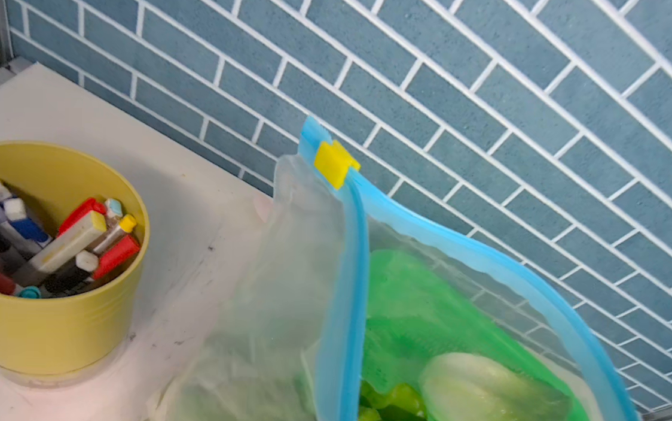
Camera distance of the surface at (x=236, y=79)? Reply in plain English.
0.508 m from the camera.
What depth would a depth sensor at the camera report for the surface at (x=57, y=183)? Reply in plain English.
The depth is 0.308 m.
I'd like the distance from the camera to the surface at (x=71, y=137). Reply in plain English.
Somewhere near 0.501 m.
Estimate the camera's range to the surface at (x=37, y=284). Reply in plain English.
The depth is 0.292 m.
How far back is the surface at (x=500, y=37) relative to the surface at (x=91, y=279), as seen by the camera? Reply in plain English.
Estimated 0.112 m.
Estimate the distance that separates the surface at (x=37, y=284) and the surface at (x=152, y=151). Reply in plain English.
Approximately 0.276 m.
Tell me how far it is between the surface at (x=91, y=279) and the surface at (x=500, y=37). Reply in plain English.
It's about 0.410 m.
